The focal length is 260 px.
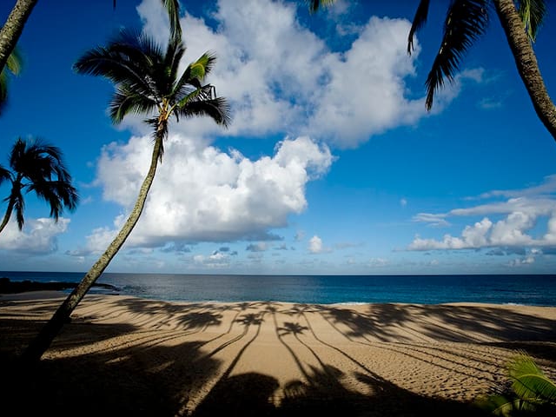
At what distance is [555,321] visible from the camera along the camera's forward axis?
14.9 meters

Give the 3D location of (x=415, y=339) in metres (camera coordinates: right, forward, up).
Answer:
(6.11, 11.75, -5.80)

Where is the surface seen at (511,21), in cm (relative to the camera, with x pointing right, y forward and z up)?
(342, 387, 275)

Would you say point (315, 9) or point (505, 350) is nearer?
point (315, 9)

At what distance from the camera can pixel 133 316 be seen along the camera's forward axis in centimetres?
1553

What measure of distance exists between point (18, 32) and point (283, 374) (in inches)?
314

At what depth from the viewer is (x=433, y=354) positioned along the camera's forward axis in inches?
327

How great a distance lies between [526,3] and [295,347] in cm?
1060

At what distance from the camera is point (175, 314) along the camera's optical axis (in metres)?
15.9

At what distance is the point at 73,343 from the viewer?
774cm

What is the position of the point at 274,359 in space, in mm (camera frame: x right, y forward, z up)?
(-90, 7788, -4424)

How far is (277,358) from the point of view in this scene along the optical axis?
789cm

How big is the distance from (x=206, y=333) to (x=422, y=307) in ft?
48.3

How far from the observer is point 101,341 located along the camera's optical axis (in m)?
8.18

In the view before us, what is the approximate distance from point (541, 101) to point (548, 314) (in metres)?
20.5

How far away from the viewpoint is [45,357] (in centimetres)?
621

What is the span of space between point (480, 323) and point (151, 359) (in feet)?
54.0

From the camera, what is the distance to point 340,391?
5.65m

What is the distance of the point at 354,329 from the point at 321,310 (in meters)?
4.54

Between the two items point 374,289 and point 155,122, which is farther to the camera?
point 374,289

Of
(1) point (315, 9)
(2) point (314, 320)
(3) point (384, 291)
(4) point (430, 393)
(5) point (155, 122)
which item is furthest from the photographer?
(3) point (384, 291)

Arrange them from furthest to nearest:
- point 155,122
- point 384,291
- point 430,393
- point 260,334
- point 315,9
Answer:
point 384,291, point 260,334, point 155,122, point 315,9, point 430,393

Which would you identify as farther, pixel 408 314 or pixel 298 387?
pixel 408 314
